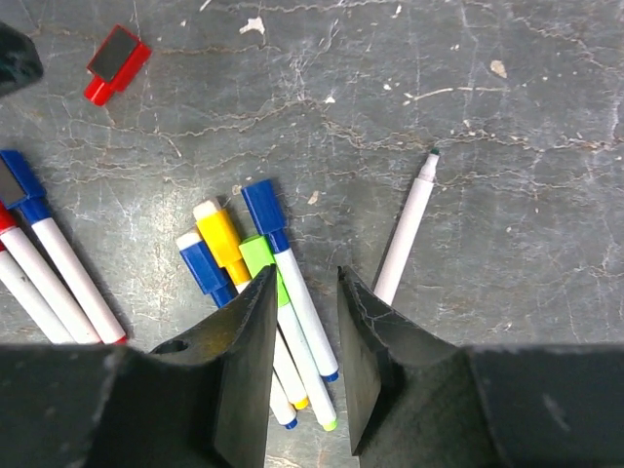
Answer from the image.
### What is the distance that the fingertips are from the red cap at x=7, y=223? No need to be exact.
14cm

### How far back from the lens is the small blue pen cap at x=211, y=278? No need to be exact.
18cm

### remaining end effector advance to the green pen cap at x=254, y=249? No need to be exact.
2cm

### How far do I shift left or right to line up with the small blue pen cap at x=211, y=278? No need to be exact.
Left by 4cm

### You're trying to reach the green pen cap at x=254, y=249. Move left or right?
Left

